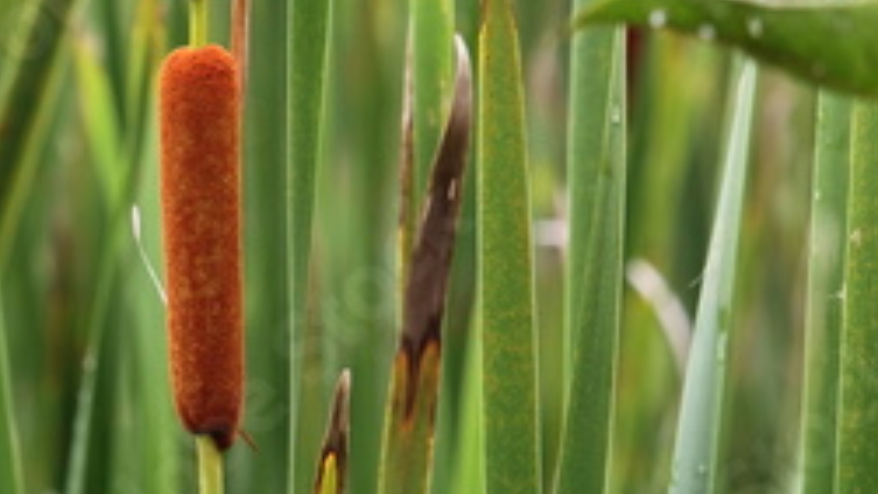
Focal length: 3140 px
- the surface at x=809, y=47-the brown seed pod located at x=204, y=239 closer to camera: the surface at x=809, y=47
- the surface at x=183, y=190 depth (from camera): 964 mm
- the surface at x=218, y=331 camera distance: 971 mm
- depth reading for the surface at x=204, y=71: 965 mm
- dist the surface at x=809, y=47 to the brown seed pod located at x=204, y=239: 224 mm
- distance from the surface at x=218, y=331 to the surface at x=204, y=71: 81 mm
